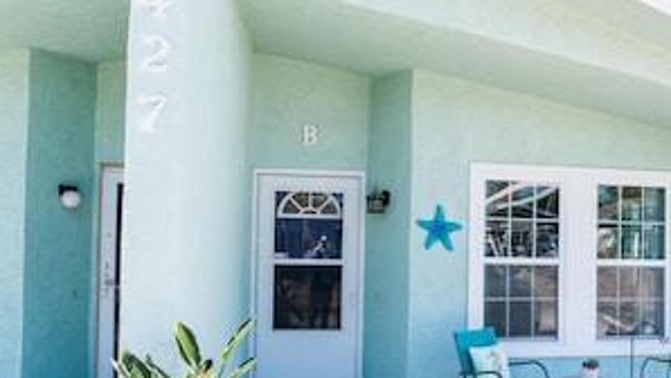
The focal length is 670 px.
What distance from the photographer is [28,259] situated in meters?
6.78

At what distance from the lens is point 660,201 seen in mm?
6793

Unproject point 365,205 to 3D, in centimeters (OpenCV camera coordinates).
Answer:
(37, 20, 748)

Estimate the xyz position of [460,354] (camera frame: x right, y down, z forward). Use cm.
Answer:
(115, 152, 596)

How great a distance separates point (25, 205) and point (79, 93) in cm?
132

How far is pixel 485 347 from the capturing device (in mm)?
5978

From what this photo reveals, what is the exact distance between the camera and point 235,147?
6.48 metres

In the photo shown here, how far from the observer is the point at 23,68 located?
687 cm

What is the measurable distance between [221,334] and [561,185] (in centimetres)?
362

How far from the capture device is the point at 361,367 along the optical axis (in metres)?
7.39

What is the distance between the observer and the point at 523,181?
6699mm

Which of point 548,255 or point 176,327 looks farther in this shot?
point 548,255

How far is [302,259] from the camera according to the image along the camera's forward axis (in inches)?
297

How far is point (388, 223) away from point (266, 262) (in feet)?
4.71

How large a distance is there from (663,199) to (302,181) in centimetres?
394

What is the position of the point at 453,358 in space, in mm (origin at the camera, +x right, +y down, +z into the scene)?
(1187, 1701, 6526)

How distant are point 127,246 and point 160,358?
699 millimetres

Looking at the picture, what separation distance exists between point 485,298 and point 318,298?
1904 mm

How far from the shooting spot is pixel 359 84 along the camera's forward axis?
24.7 feet
